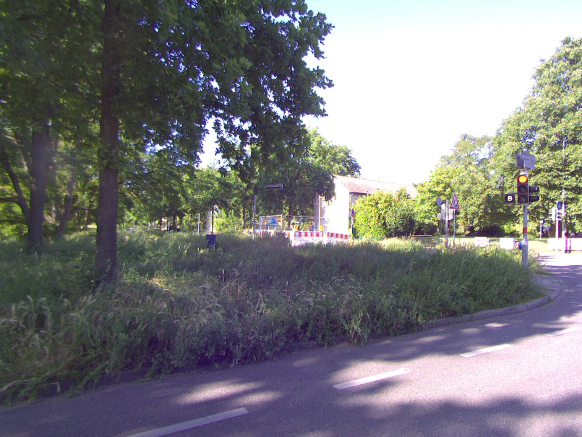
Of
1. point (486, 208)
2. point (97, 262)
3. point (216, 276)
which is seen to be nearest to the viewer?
point (97, 262)

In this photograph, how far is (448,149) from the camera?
54.0 m

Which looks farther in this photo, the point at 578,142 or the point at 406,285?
the point at 578,142

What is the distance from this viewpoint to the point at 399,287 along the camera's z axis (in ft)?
21.2

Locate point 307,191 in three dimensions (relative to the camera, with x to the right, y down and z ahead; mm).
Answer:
(1492, -2354, 34750)

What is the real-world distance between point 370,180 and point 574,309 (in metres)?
59.2

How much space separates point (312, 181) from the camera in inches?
1246

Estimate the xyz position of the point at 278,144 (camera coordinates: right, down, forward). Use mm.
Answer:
(-253, -1486, 7957)

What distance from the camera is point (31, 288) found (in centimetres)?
484

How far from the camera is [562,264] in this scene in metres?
15.6

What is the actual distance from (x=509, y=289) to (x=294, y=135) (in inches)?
211

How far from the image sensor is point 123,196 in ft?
177

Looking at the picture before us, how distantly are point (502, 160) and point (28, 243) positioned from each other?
31303mm

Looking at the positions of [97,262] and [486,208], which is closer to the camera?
[97,262]

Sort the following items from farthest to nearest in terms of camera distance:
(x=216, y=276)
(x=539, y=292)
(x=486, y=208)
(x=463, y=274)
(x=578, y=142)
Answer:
1. (x=486, y=208)
2. (x=578, y=142)
3. (x=539, y=292)
4. (x=463, y=274)
5. (x=216, y=276)

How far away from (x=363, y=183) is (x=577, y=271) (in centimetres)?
4926

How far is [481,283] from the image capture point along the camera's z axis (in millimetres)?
7401

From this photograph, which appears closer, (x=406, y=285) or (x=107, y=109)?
(x=107, y=109)

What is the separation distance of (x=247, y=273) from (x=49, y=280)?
3.11 meters

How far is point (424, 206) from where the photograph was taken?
130 ft

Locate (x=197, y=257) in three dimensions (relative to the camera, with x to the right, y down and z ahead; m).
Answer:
(-2.29, 0.93, 9.33)

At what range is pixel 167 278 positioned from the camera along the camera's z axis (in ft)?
20.6

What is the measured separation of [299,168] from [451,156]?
1208 inches
